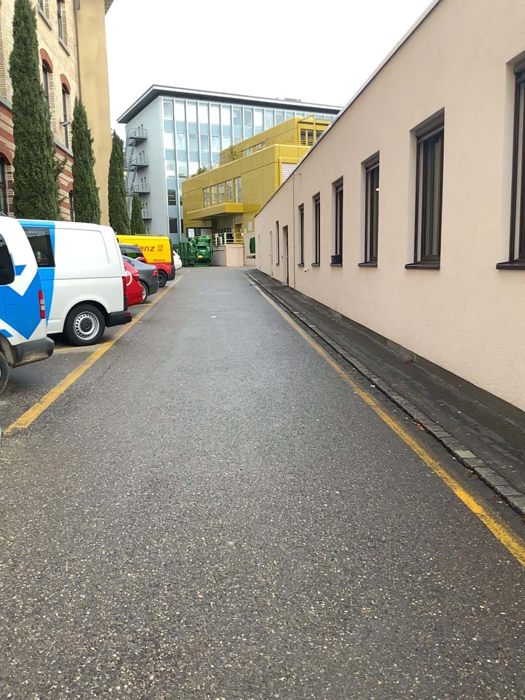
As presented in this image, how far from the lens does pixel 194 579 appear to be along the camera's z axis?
2.72 meters

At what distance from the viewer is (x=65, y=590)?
2.62 metres

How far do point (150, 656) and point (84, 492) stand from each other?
157cm

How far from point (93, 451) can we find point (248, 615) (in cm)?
222

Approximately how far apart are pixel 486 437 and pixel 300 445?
153cm

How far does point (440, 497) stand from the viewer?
365cm

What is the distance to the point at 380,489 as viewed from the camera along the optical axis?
3746 millimetres

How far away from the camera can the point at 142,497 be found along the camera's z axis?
3.56m

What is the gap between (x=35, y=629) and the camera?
2363mm

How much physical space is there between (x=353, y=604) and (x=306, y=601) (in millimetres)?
204

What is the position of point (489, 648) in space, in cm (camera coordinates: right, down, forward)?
(90, 120, 229)

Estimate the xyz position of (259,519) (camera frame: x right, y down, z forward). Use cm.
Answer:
(-1, 101, 331)

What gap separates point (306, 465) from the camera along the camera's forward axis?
4094mm

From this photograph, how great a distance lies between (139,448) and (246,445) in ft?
2.63

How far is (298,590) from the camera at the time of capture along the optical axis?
2.64m

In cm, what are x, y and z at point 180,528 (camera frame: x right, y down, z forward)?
(-45, 102, 320)

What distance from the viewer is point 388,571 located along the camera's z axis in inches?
111

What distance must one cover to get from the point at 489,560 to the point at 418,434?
75.6 inches
